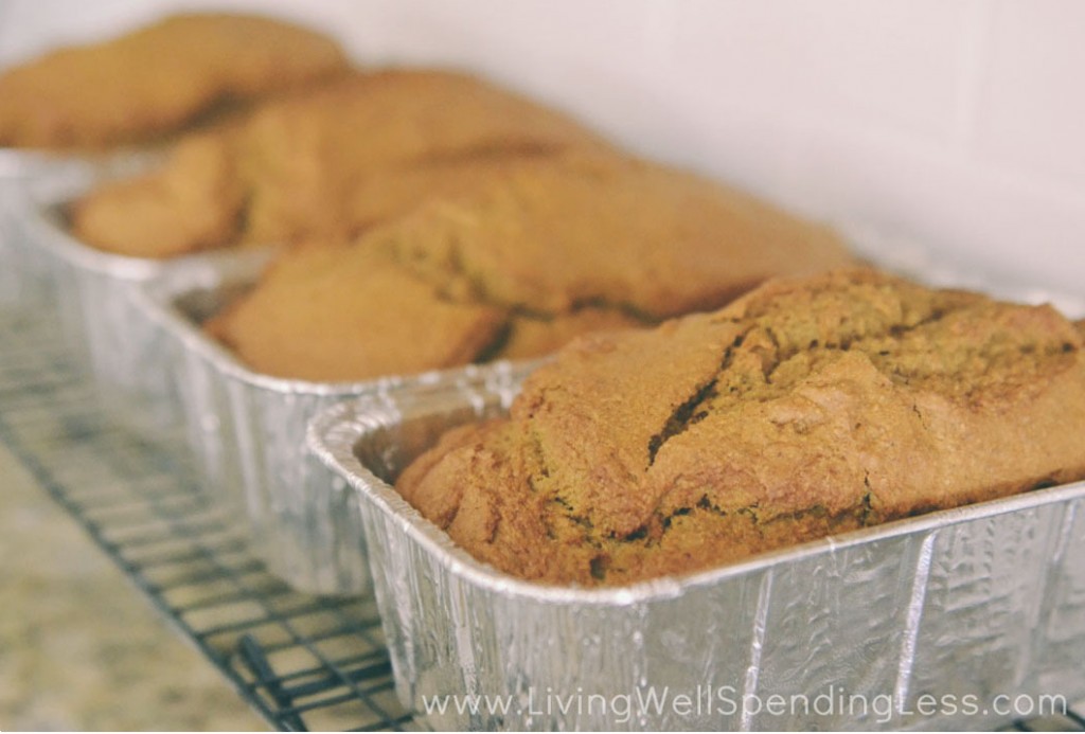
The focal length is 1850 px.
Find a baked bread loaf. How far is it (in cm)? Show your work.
Pixel: (516, 271)
Edges: (209, 327), (824, 228)
Apparent span = sqrt((824 - 209)**2 + (327 - 228)**2) = 623 px
Real span ~ 17.8 cm
Depth = focal length * real span / apparent span = 1850 * 17.8 / 623 = 52.9 cm
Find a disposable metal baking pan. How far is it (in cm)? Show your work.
Pixel: (272, 432)
Edges: (169, 273), (370, 586)
Apparent span = sqrt((370 - 169)**2 + (586 - 273)**2) = 372 px
Real span ~ 10.1 cm
Depth = focal length * real span / apparent span = 1850 * 10.1 / 372 = 50.2 cm
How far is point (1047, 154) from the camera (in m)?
0.524
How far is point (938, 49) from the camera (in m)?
0.545
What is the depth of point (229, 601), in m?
0.508
